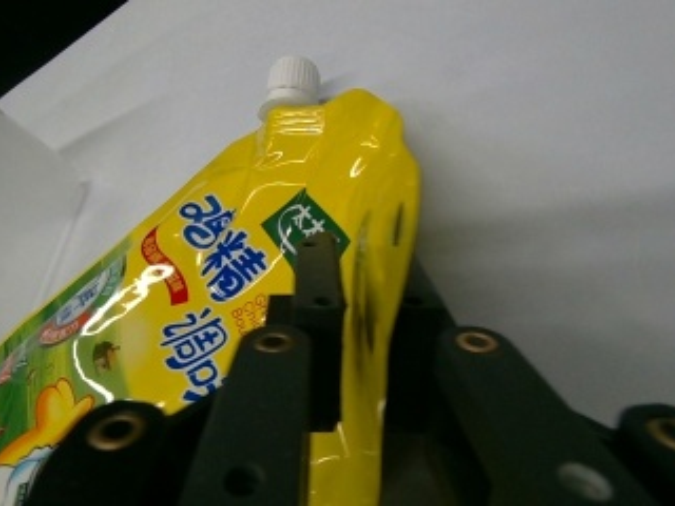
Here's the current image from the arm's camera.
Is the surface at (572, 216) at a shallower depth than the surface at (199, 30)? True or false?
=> true
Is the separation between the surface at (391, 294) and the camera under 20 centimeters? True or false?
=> true
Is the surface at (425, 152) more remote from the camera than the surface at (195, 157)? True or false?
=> false
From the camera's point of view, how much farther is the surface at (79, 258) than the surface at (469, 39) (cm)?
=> about 7.4 centimeters
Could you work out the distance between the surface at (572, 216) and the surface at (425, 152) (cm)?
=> about 4.8 centimeters
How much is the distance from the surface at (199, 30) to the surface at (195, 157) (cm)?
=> about 12.2 centimeters
